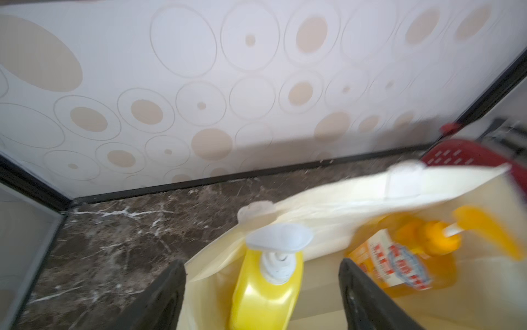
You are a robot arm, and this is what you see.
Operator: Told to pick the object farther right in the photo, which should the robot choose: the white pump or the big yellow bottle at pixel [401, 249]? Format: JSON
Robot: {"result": "the big yellow bottle"}
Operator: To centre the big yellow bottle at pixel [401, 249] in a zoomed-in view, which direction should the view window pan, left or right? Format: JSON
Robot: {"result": "right"}
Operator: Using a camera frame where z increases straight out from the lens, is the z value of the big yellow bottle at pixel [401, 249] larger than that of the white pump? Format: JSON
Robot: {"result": "yes"}
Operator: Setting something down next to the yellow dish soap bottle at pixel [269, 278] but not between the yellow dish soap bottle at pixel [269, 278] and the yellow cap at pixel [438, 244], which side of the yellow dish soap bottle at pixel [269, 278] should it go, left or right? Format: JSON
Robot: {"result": "left"}
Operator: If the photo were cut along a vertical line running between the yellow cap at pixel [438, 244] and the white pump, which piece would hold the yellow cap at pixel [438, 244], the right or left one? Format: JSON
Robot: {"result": "right"}
